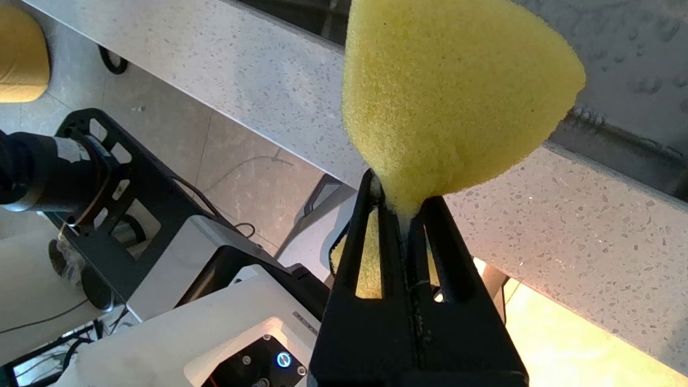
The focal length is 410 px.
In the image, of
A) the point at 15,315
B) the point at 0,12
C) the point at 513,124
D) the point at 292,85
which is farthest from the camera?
the point at 0,12

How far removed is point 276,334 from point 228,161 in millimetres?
1288

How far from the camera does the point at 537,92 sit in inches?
3.59

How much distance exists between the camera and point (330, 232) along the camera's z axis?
1.143m

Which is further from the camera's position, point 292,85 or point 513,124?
point 292,85

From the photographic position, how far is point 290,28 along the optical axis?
0.349m

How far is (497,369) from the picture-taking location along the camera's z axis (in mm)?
69

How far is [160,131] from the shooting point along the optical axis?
5.768 ft

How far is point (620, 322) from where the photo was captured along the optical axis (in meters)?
0.273

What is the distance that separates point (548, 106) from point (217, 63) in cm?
35.9

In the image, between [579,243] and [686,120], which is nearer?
[579,243]

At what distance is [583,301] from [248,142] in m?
1.421

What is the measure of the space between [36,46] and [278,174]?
52.22 inches

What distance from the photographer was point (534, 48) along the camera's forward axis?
8.9 cm

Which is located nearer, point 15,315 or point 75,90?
point 15,315

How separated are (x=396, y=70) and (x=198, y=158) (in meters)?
1.720

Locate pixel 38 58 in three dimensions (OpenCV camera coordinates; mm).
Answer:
(-1379, -609, 1882)

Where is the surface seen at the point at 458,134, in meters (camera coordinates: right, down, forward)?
(0.026, -0.013, 0.092)

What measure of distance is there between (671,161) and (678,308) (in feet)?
0.733

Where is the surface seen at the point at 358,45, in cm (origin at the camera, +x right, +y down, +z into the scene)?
(0.3, -3.3, 9.2)

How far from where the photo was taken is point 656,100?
1.324 ft

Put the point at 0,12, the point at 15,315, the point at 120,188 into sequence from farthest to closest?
the point at 0,12 > the point at 15,315 > the point at 120,188

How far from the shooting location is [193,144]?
5.548 feet
